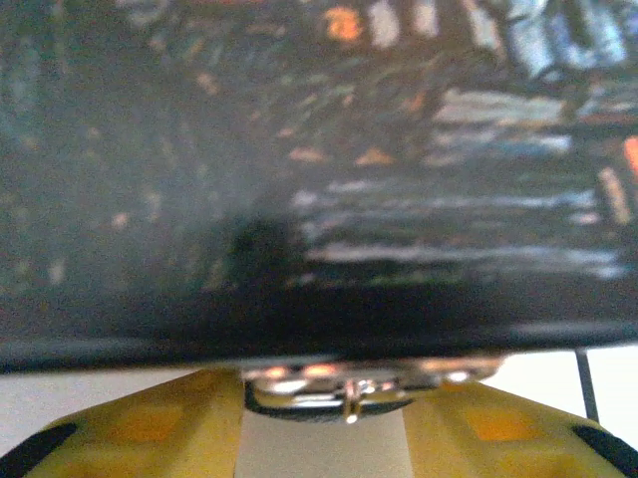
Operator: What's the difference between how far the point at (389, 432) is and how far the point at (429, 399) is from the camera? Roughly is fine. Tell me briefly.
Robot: Roughly 1 in.
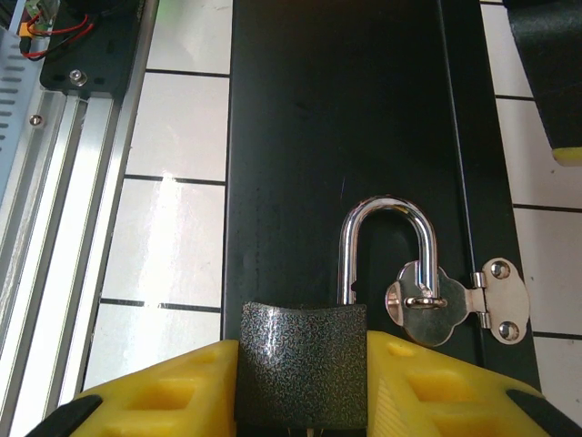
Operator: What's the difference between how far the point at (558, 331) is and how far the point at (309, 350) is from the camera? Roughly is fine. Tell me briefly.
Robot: Roughly 7 in.
